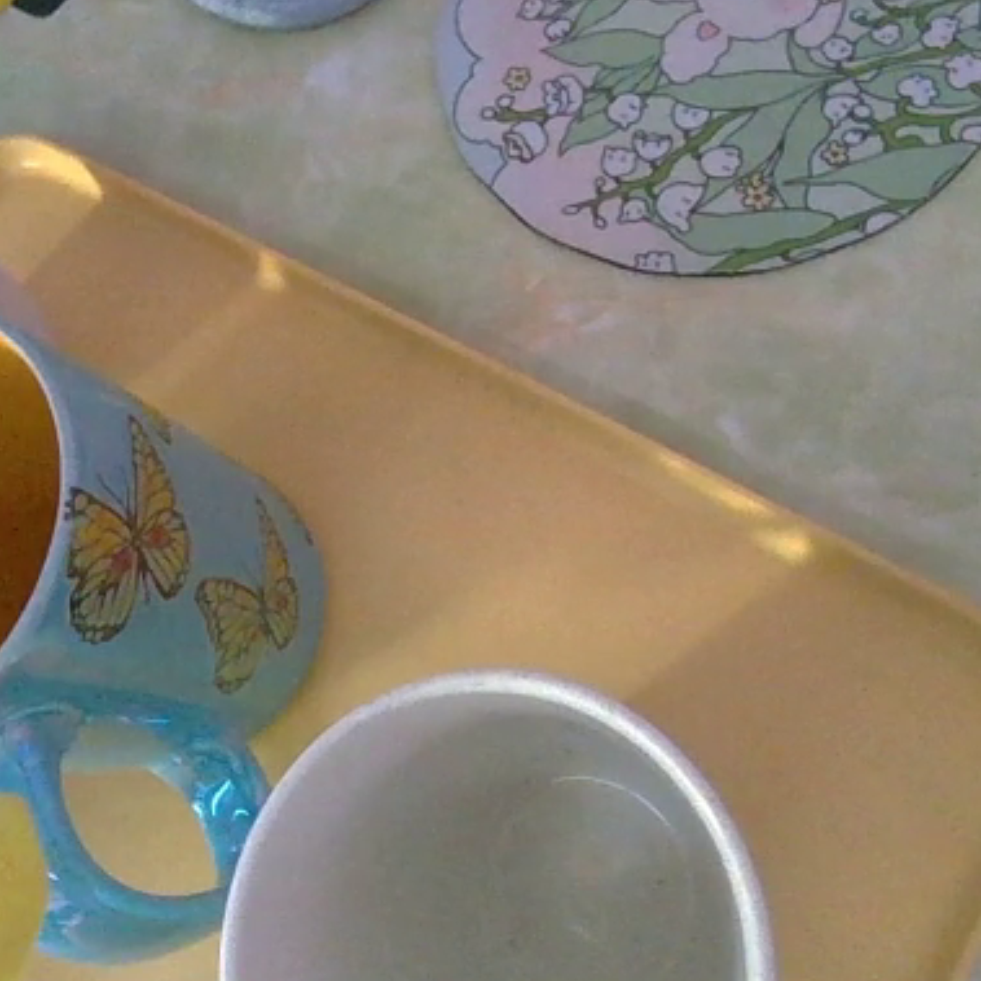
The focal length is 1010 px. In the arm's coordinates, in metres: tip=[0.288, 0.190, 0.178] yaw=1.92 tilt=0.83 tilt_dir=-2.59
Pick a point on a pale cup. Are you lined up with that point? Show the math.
Pale cup: pixel (495, 889)
Where the gripper would land if it went straight down: (681, 831)
Gap right in the image ≈ -0.045 m
Gap up in the image ≈ -0.012 m
Image right, in the arm's axes = (cos(yaw), sin(yaw)) = (cos(1.92), sin(1.92)) = (-0.342, 0.940)
Image up, in the arm's axes = (-sin(yaw), cos(yaw)) = (-0.940, -0.342)
Move = gap right * image right + gap up * image up = -0.045 * (-0.342, 0.940) + (-0.012) * (-0.940, -0.342) = (0.027, -0.038) m
Goal = tip + move = (0.288, 0.190) + (0.027, -0.038) = (0.315, 0.152) m
Length of the move = sqrt(0.027^2 + (-0.038)^2) = 0.047 m
Lined up (within 0.02 m)? 0.047 >= 0.02, so no
